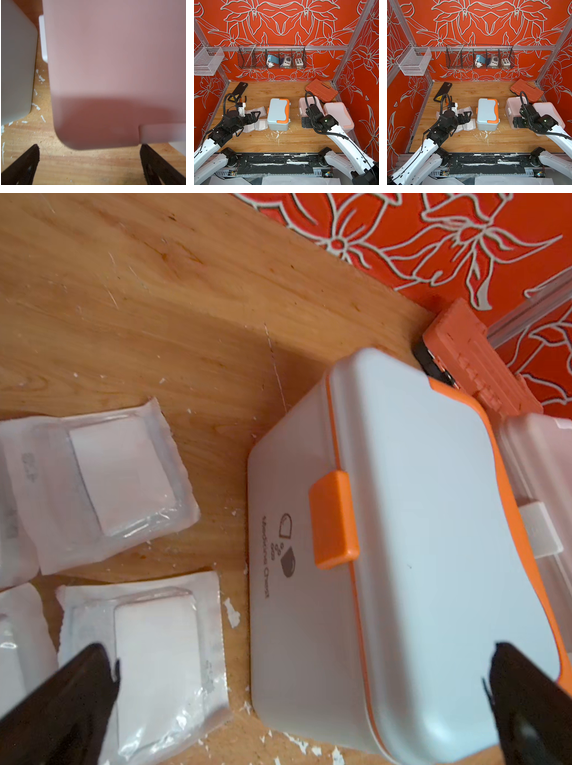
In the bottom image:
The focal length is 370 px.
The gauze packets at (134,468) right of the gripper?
no
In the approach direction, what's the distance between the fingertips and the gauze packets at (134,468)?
roughly 173 mm
